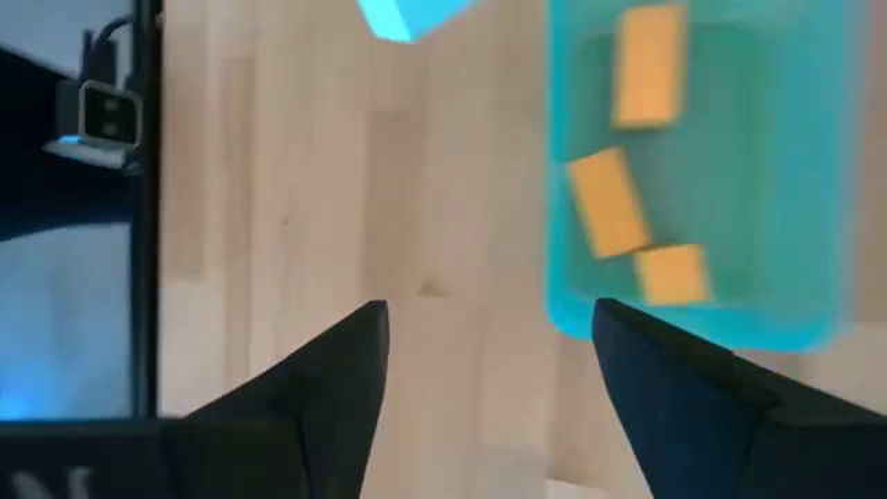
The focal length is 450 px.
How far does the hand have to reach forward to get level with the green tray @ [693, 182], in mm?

Projected onto the approach axis, the distance from the fingertips to the green tray @ [693, 182] comes to 169 mm.

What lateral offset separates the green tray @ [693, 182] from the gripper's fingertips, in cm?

I need to move sideways to line up with the green tray @ [693, 182], and the move is 14.1 cm right.

